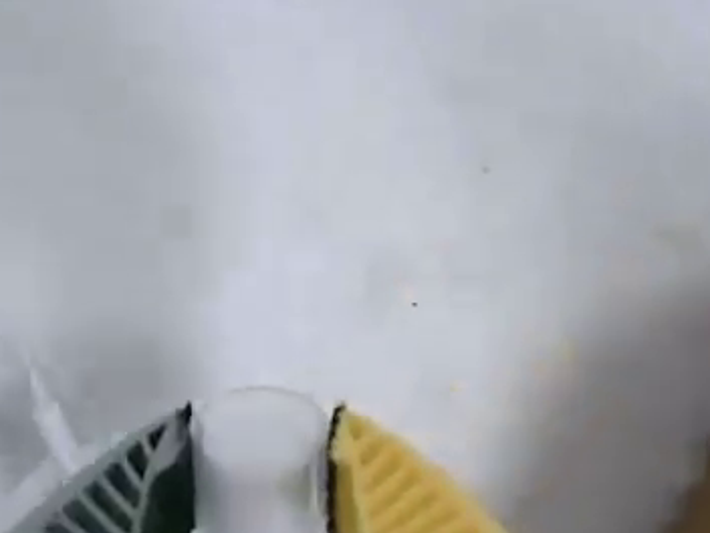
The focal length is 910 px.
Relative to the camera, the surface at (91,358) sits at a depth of fifteen centimetres.
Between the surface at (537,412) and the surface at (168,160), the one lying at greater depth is the surface at (537,412).
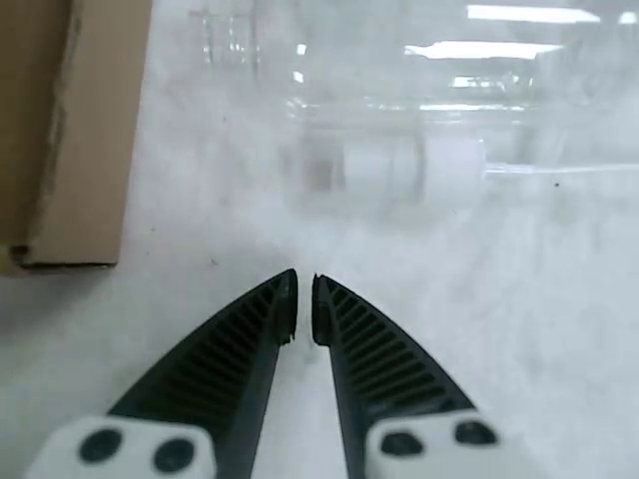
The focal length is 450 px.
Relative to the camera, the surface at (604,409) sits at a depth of fifteen centimetres.
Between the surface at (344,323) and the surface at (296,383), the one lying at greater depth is the surface at (296,383).
